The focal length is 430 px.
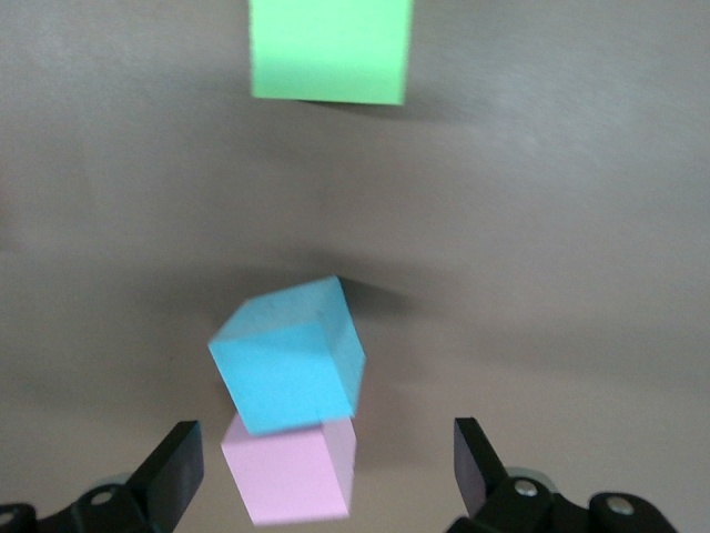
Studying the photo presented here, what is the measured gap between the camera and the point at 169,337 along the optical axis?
0.950 ft

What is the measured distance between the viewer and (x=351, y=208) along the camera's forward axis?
24.2 centimetres

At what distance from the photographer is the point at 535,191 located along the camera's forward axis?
0.226 meters

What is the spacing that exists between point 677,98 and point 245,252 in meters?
0.238

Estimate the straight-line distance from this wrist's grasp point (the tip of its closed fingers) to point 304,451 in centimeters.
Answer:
7.6

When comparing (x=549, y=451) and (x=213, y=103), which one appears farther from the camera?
(x=549, y=451)

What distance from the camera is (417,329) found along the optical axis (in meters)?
0.263

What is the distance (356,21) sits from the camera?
16.0cm

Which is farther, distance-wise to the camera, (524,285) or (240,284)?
(240,284)

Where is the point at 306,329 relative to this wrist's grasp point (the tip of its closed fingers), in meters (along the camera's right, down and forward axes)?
(-0.013, -0.031, 0.040)

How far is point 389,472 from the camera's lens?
1.003 ft

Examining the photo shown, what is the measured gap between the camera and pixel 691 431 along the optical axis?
26.3 cm

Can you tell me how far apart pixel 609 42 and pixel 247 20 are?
175 millimetres

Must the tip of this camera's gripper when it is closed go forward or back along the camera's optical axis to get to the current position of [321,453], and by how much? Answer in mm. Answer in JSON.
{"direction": "forward", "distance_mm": 63}

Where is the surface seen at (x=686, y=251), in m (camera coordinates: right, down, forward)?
(0.175, -0.009, 0.226)

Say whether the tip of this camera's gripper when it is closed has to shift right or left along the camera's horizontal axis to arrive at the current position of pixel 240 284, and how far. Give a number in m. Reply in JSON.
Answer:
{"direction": "left", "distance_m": 0.063}

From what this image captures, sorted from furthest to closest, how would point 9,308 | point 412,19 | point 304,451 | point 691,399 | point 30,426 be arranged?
point 30,426 → point 9,308 → point 691,399 → point 304,451 → point 412,19

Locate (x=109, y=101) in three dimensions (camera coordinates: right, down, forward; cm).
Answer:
(-13.9, -9.3, 23.8)

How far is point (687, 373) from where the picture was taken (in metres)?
0.250

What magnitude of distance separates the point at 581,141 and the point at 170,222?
0.234m

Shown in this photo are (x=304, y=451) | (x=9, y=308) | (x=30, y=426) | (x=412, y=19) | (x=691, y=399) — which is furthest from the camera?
(x=30, y=426)

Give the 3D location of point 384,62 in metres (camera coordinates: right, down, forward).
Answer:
(0.010, -0.078, 0.163)

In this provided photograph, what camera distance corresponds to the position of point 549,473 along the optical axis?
0.288 metres

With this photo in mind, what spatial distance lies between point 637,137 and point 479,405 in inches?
6.99

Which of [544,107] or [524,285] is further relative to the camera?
[524,285]

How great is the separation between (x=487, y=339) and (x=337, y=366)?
101mm

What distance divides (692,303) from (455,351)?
13.3 centimetres
